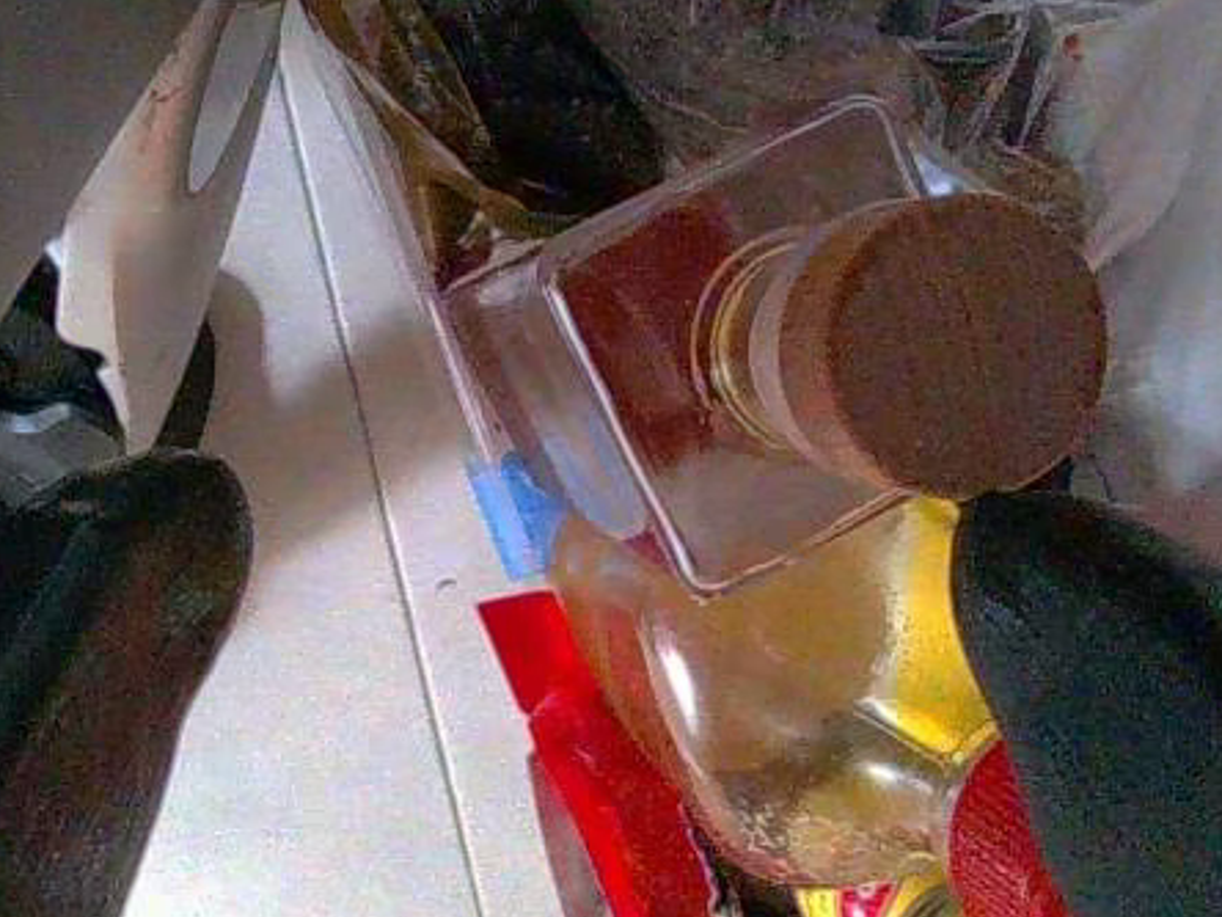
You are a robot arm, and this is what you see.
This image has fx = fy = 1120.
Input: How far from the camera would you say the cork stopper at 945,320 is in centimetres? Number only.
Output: 10.0
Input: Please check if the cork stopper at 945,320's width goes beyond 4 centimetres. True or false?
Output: false
